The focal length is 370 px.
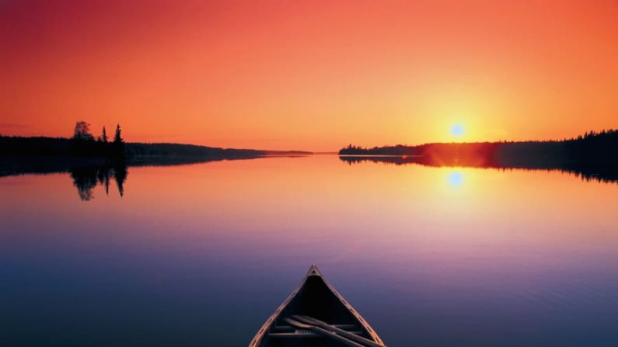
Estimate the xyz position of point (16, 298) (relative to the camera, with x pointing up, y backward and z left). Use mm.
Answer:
(-5500, -16391, 12844)

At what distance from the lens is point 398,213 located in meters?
40.0

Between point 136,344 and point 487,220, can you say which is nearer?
point 136,344

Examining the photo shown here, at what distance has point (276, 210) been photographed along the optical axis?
4078cm

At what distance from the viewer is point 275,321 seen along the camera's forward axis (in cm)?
1181

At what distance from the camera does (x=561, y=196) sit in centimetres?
5384

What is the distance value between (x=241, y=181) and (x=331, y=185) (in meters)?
18.9

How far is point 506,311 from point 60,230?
32.3 metres

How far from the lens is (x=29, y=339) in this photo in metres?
13.0

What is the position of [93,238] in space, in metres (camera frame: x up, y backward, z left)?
(-4.91, -28.05, 16.19)

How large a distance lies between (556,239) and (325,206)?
22.9m

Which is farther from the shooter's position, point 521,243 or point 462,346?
point 521,243

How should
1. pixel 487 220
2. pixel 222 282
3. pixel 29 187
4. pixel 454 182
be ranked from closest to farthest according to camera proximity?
pixel 222 282, pixel 487 220, pixel 29 187, pixel 454 182

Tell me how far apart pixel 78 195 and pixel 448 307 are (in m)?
51.6

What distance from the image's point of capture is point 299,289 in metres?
14.0

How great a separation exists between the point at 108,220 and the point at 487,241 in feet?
108

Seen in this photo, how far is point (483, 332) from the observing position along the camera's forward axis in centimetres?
1398

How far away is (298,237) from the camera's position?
29109mm

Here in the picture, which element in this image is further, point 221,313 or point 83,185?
point 83,185

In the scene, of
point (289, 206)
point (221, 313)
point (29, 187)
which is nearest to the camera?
point (221, 313)

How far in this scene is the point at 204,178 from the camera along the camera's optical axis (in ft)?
260

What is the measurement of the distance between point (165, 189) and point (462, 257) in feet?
159

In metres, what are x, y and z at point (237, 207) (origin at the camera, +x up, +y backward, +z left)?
(-3.89, -42.44, 8.14)
